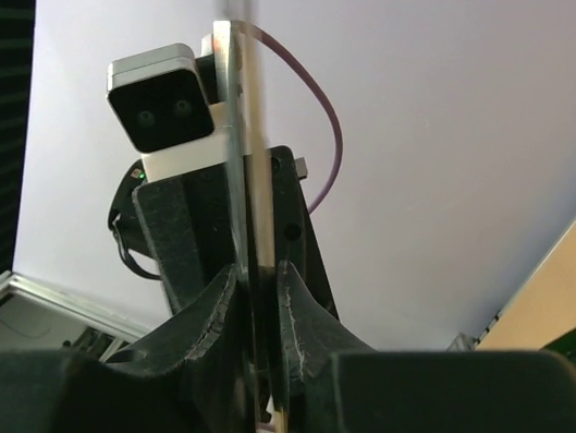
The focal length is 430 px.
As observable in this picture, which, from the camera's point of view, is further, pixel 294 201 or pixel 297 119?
pixel 297 119

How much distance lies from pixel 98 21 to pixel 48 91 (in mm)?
164

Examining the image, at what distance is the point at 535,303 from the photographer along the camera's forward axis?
0.656 m

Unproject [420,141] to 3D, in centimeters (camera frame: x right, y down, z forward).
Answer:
(20.7, -11.7, 67.6)

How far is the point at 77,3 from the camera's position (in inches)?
26.07

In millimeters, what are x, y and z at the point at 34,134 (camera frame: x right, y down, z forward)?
(-471, -152, 780)

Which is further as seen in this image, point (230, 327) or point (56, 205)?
point (56, 205)

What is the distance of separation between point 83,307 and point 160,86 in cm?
87.6

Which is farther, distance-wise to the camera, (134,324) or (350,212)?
(134,324)

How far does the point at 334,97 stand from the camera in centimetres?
66.8

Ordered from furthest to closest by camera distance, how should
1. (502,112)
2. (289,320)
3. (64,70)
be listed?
1. (64,70)
2. (502,112)
3. (289,320)

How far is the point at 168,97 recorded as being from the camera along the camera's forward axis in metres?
0.201

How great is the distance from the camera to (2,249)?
2788 mm

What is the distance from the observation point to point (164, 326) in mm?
90

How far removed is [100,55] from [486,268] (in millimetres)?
743

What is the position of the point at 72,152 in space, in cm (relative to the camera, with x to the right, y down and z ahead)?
(-39.9, -11.9, 78.1)

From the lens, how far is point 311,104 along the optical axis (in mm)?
679

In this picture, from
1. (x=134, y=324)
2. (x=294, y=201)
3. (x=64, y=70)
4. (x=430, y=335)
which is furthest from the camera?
(x=134, y=324)

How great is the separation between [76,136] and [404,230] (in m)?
0.607

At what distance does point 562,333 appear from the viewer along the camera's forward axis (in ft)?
1.896

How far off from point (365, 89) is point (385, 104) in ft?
0.126

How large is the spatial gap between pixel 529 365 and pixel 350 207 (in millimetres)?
718

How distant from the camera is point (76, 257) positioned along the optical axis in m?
0.891
